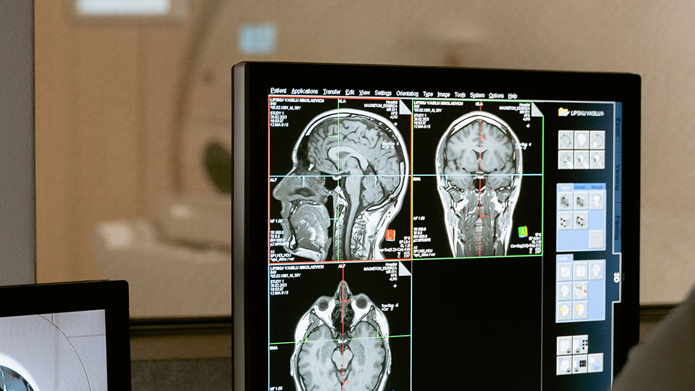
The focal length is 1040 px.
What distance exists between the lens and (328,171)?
129 centimetres

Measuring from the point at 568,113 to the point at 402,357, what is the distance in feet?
1.29

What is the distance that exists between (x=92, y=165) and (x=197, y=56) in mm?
219

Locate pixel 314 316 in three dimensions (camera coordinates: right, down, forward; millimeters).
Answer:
(-40, 149, 1288)

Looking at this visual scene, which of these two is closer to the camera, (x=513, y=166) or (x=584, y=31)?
(x=513, y=166)

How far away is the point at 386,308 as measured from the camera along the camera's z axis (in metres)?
1.32

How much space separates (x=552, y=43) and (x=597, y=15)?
0.31 ft

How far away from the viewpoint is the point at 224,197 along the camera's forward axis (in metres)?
1.57

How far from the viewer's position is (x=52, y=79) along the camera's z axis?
1526mm

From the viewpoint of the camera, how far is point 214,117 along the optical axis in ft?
5.15

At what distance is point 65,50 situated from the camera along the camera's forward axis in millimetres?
1530

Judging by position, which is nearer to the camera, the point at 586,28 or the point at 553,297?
the point at 553,297

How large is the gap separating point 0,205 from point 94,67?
0.23 metres

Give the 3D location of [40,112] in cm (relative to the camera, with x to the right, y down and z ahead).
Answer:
(-43, -12, 152)

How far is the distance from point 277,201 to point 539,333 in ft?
1.31

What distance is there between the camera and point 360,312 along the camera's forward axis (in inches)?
51.4

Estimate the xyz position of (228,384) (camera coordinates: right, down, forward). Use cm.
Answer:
(-18, 28, 157)

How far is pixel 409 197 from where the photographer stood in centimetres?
132

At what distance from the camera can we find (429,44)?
164cm

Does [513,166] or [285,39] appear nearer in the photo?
[513,166]

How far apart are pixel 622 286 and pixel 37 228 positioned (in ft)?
2.71
